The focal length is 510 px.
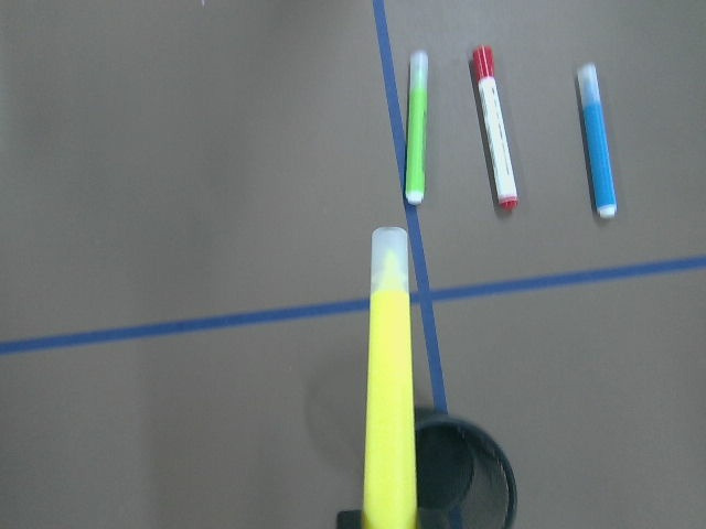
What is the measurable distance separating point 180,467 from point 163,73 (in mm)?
343

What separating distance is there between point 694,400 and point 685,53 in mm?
315

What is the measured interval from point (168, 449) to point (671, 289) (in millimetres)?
431

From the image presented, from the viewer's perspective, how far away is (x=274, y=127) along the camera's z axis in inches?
18.00

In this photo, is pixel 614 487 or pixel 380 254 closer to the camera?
pixel 380 254

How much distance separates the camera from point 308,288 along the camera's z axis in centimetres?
42.7

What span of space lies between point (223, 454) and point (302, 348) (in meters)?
0.102

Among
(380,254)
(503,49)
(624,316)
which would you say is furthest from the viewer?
(503,49)

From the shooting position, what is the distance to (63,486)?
39.5 centimetres

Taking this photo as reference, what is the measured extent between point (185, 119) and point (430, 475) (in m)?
0.366

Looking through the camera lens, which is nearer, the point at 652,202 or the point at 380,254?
the point at 380,254

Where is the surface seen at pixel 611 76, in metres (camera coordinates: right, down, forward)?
(0.237, -0.174, 0.468)

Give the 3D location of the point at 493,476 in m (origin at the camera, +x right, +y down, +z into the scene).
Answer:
(0.108, 0.162, 0.395)

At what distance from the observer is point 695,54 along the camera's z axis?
1.551 ft

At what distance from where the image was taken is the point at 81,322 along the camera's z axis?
42.1 centimetres

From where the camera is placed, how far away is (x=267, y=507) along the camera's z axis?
1.287 feet

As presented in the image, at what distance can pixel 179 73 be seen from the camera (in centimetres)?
46.7

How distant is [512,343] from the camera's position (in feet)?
1.374

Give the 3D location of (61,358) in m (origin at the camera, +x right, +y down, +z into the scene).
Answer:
(-0.237, 0.075, 0.415)

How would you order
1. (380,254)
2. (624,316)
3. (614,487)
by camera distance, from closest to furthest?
1. (380,254)
2. (614,487)
3. (624,316)

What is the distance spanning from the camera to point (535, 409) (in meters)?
0.408

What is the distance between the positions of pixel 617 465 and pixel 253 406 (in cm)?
29.0

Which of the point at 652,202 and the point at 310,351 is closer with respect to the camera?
the point at 310,351
